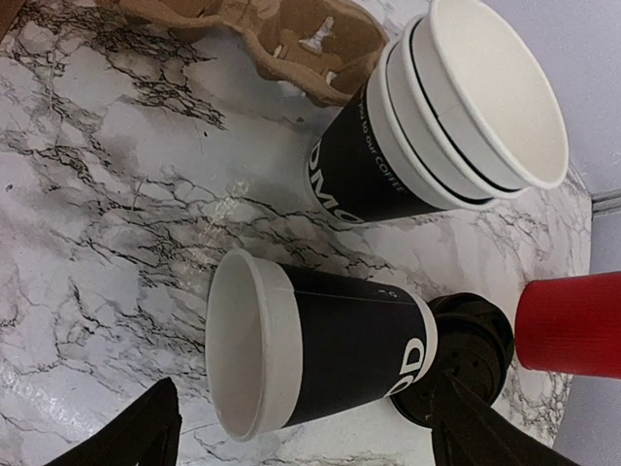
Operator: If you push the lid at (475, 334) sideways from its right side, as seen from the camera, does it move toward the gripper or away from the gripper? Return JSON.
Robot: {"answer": "toward the gripper"}
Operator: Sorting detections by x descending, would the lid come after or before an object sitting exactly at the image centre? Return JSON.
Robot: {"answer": "before"}
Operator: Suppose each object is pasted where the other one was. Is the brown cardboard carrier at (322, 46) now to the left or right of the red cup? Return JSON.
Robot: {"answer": "right"}
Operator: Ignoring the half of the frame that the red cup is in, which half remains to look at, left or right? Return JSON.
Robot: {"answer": "left"}
